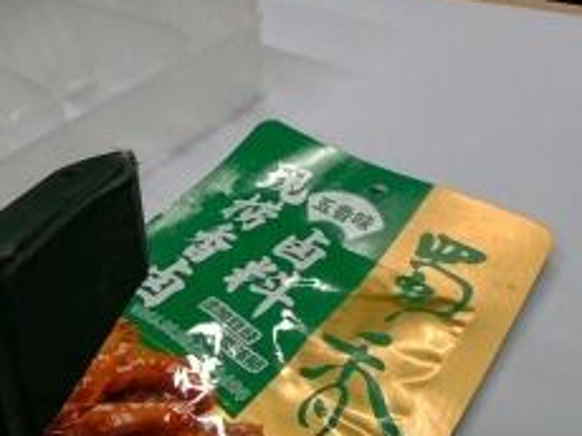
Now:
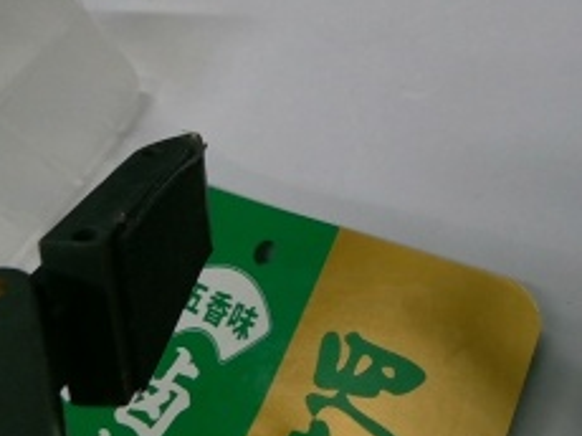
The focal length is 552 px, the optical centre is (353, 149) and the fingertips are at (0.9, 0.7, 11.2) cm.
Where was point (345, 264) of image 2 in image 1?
[438, 203]
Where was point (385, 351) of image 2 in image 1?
[463, 244]
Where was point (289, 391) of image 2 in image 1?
[399, 257]
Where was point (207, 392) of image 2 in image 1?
[338, 252]
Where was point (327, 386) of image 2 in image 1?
[424, 257]
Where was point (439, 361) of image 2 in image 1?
[496, 251]
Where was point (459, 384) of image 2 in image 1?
[507, 262]
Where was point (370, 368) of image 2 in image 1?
[453, 251]
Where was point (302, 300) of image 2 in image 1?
[407, 216]
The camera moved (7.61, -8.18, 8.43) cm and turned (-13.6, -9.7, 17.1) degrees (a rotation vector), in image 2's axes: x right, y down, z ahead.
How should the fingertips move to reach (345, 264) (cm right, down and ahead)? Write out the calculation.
In image 1: (438, 203)
Lens distortion: small
Corrected for the turn = (438, 203) rotated by (13.6, 9.7, -17.1) degrees = (531, 29)
Shift in y = 29 − 264 = -235 px
Pixels from centre = 29 − 149 = -120 px
Depth = (focal length × move down − pixels from centre × move ahead) / shift = (552 × (-8.18) − (-120) × 8.43) / (-235) = (-4515.36 − (-1011.6)) / (-235) = -3503.76 / (-235) = 14.9 cm
Right of the camera = (x − centre x) × depth / focal length = (345 − 353) × 14.9 / 552 = -0.2 cm
Down from the camera = (y − centre y) × depth / focal length = (264 − 149) × 14.9 / 552 = 3.1 cm
Offset = (right, down, depth) − fingertips = (-0.2, 3.1, 14.9) − (0.9, 0.7, 11.2) = (-1.1, 2.4, 3.7) cm
Would closing now pinch that exact spot? no
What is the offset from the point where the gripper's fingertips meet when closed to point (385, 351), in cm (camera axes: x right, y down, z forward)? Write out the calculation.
In image 1: (463, 244)
Lens distortion: small
Corrected for the turn = (463, 244) rotated by (13.6, 9.7, -17.1) degrees = (567, 62)
Shift in y = 62 − 351 = -289 px
Pixels from centre = 62 − 149 = -87 px
Depth = (focal length × move down − pixels from centre × move ahead) / shift = (552 × (-8.18) − (-87) × 8.43) / (-289) = (-4515.36 − (-733.41)) / (-289) = -3781.95 / (-289) = 13.1 cm
Right of the camera = (x − centre x) × depth / focal length = (385 − 353) × 13.1 / 552 = 0.8 cm
Down from the camera = (y − centre y) × depth / focal length = (351 − 149) × 13.1 / 552 = 4.8 cm
Offset = (right, down, depth) − fingertips = (0.8, 4.8, 13.1) − (0.9, 0.7, 11.2) = (-0.1, 4.1, 1.9) cm
Would closing now pinch that exact spot? no
